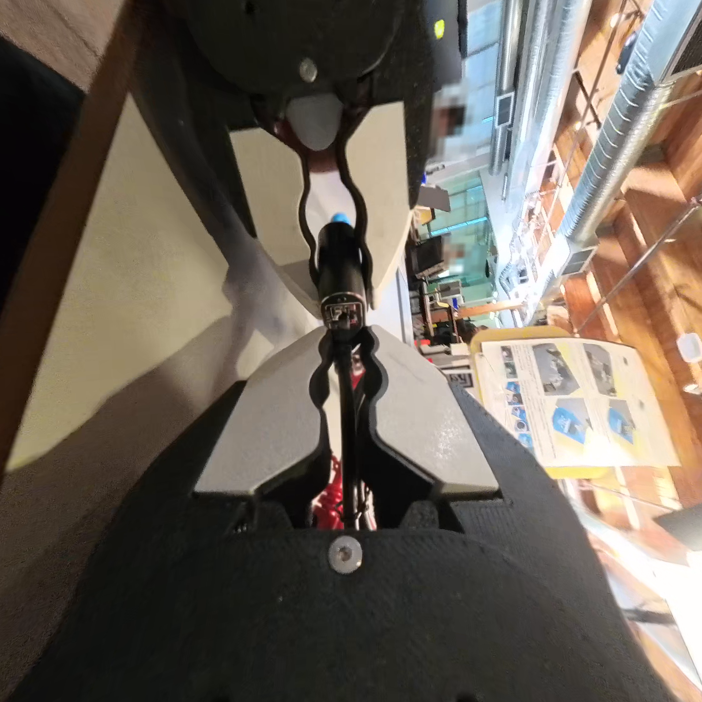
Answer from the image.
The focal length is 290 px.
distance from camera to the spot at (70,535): 7.7 centimeters
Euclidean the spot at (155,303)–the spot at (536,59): 680.2 centimeters
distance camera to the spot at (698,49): 186.9 centimeters
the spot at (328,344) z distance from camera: 12.4 centimeters
